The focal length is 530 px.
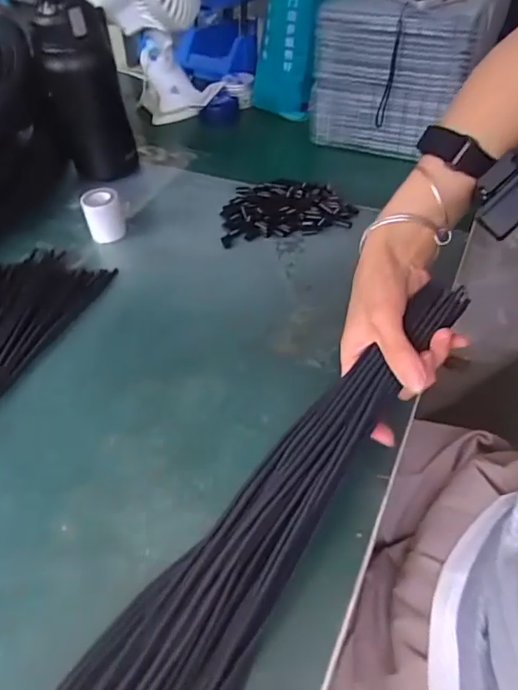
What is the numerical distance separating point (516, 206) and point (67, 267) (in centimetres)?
48.5

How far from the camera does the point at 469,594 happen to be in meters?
0.408

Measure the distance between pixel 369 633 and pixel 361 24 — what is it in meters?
0.679

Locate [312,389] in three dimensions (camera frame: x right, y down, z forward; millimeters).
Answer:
(48, 40, 475)

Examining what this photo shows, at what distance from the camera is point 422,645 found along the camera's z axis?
0.416m

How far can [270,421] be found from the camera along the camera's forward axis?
45.0 centimetres

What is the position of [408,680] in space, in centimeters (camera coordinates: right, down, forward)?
(11.3, 25.3, 40.5)

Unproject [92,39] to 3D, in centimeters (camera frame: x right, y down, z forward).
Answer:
(-20.6, -37.8, 63.7)

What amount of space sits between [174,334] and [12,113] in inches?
16.40

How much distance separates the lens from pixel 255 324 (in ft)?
1.789

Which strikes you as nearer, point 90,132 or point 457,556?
point 457,556

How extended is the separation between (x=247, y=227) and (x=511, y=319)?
50.6 cm

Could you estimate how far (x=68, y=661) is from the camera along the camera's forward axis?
33.5 centimetres

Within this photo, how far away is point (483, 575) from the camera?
0.409 m

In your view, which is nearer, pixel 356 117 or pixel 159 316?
pixel 159 316

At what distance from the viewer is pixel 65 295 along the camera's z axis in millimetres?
589

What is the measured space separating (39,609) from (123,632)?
0.224 feet

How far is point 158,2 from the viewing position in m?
0.716

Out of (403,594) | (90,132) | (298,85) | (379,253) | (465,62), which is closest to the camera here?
(379,253)

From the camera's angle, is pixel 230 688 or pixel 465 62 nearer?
pixel 230 688

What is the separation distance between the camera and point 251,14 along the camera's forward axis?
1018 mm

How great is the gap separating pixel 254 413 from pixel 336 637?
0.590 ft

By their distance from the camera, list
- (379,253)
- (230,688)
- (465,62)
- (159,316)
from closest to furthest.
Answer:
1. (230,688)
2. (379,253)
3. (159,316)
4. (465,62)
